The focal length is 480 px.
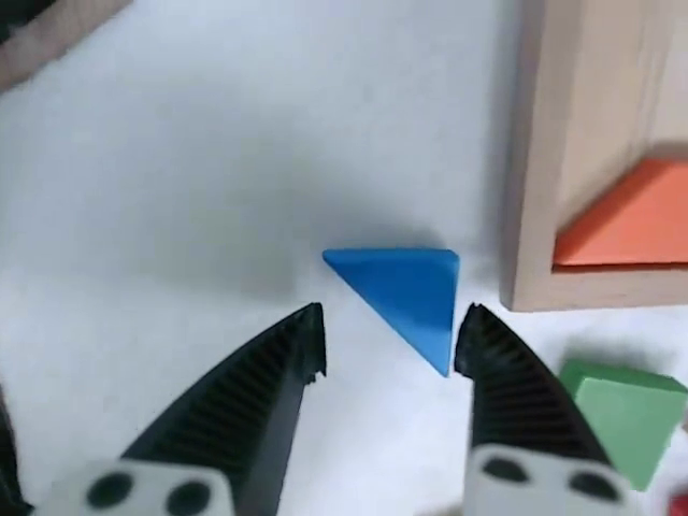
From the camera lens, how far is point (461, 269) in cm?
12.9

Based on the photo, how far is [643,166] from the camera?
4.93 inches

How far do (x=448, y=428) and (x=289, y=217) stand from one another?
76 millimetres

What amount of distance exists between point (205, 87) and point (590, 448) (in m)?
0.106

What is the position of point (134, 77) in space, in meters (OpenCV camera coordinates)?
(-0.050, -0.041, 0.110)

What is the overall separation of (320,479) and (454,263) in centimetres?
7.4

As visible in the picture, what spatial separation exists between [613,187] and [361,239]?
0.219 feet

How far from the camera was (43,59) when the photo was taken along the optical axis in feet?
0.353

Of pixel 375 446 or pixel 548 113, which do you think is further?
pixel 375 446

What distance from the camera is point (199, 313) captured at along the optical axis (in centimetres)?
12.5

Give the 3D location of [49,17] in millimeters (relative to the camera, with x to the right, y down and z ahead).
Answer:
(-67, -53, 106)

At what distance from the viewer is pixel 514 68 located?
0.385 ft

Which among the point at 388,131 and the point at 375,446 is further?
the point at 375,446

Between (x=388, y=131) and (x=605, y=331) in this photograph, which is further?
(x=605, y=331)

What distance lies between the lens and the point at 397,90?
0.116m

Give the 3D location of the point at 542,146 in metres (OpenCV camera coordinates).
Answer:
(0.046, -0.027, 0.119)

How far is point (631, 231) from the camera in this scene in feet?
0.403

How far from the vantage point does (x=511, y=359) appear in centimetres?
10.2

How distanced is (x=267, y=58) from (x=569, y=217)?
85 millimetres

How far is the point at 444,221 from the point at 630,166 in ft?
0.163

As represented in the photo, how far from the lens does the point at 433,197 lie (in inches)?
4.86
